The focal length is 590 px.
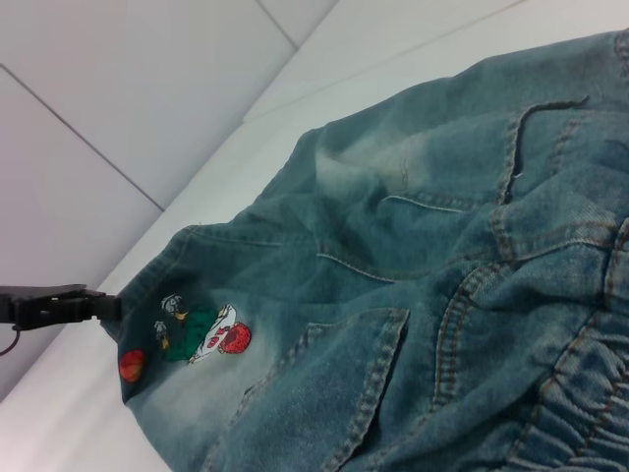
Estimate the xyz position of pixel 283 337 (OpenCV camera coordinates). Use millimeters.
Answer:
(-24, 64, 380)

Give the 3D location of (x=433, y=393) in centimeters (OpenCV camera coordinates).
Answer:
(4.6, 6.4, 24.4)

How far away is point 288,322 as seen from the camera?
1.267ft

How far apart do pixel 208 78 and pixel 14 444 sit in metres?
0.621

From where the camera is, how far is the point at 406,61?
0.647 meters

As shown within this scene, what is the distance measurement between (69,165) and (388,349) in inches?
29.27

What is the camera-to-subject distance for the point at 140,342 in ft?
1.750

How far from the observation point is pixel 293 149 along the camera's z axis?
0.675 m

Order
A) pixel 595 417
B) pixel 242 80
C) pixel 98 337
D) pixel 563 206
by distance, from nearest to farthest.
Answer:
1. pixel 595 417
2. pixel 563 206
3. pixel 98 337
4. pixel 242 80

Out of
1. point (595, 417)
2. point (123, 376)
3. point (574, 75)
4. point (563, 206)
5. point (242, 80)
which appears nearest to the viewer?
point (595, 417)

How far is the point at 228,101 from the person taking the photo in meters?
1.020

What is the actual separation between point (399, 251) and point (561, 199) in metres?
0.131

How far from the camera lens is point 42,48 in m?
0.857

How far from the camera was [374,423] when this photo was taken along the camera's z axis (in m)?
0.258

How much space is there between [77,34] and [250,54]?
11.19 inches

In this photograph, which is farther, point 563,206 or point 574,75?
point 574,75

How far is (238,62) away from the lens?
40.48 inches

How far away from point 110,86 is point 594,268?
0.843 meters

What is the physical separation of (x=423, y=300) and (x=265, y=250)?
269mm

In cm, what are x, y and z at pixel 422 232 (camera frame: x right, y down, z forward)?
(6.1, -0.3, 35.8)

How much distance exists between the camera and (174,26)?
964 mm

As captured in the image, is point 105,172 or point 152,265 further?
point 105,172

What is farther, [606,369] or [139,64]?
[139,64]
